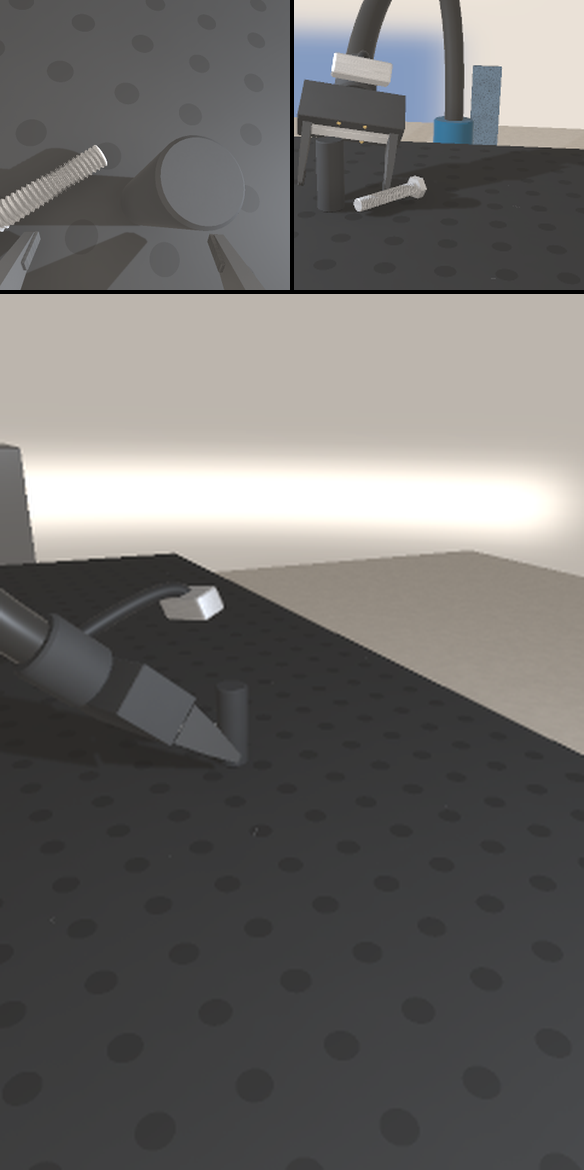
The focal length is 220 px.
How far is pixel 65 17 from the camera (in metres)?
0.182

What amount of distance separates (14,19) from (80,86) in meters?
0.080

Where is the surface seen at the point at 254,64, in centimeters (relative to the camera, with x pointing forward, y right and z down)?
(21.6, 10.5, -7.7)

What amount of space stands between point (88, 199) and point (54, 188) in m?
0.026

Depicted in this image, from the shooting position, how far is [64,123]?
0.497ft

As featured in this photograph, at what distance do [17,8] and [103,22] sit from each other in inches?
2.79

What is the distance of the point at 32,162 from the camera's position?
0.137 meters

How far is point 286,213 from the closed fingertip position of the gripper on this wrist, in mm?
127

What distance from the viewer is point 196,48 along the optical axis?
0.206m

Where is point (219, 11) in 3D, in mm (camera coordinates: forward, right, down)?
(230, 76, -138)

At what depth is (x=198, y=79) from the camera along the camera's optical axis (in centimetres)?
19.4

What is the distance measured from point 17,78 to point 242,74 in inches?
7.58

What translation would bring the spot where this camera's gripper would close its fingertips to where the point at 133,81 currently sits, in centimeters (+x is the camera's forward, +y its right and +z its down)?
(5.4, 0.3, -10.3)

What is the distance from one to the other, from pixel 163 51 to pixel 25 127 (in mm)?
131

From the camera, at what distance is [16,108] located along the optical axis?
0.146 meters

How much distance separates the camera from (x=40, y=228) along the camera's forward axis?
0.415 ft

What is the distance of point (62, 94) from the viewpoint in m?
0.158

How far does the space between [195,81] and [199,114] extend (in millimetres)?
32

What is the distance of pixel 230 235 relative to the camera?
0.155 meters

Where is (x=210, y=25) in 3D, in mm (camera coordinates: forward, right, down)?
(220, 64, -118)
